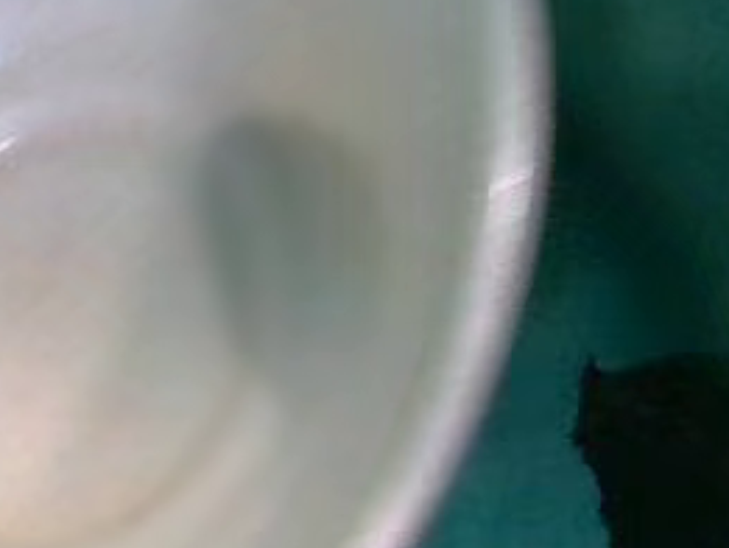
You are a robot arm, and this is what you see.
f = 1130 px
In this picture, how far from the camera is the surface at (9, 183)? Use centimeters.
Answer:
17.5 cm
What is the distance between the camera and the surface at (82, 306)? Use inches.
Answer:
6.6 in
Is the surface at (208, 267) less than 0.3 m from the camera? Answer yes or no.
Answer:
Yes
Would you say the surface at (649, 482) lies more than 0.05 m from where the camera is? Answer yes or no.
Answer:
Yes
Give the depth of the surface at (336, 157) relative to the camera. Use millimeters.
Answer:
145 mm
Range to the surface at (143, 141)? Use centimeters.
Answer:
16.8 cm
